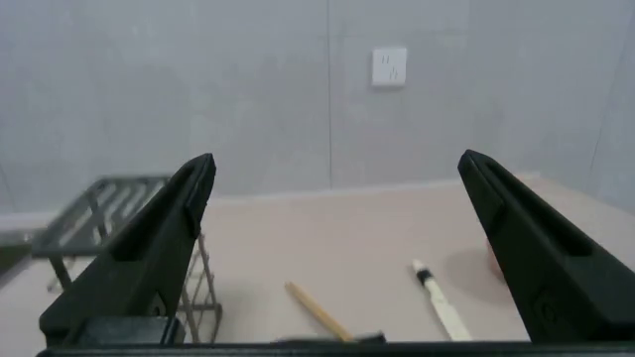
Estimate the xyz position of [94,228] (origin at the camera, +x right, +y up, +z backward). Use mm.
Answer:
(-207, -42, -305)

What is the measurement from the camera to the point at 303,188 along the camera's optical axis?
0.876 m

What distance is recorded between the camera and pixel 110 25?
2.267ft

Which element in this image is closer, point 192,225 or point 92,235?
point 192,225

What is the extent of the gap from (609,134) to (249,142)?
3.452ft

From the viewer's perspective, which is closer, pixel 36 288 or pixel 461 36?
pixel 36 288

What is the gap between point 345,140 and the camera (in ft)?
2.775

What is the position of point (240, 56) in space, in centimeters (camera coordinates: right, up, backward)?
(-17.2, 29.3, -74.4)

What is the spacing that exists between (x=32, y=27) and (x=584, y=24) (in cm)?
129.9

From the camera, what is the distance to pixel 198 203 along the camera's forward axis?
0.112 metres

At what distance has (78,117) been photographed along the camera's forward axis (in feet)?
2.432

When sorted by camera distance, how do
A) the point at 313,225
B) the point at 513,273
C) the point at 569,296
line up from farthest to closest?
the point at 313,225 → the point at 513,273 → the point at 569,296

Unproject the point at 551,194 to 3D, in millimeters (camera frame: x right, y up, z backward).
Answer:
(607, -28, -833)

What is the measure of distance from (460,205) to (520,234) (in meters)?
0.757

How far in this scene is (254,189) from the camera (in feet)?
2.813

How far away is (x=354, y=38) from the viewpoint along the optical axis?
764 millimetres

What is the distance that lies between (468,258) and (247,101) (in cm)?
58.2

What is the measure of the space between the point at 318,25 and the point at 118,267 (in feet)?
2.531

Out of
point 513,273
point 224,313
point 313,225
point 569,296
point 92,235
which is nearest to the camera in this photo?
point 569,296

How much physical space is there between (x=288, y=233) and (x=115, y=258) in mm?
611

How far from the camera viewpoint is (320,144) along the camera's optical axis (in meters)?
0.840

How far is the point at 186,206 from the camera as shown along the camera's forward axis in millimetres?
103
